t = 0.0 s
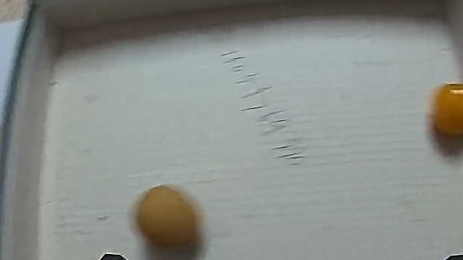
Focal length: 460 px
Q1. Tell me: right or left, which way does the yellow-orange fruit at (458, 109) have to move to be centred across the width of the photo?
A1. left

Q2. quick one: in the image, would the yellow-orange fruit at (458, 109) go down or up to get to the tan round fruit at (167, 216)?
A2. down

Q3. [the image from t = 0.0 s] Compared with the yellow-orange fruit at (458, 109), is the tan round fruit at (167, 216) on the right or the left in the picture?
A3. left

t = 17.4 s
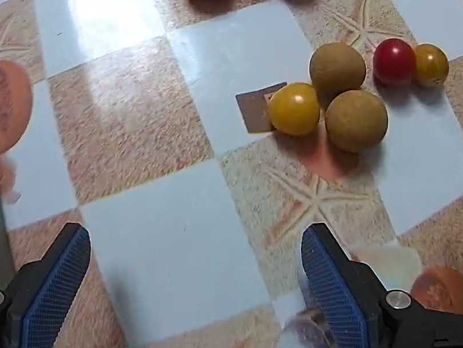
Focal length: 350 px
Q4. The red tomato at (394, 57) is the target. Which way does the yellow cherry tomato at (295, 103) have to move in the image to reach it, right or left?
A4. right

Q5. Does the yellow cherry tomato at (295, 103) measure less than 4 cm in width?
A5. yes

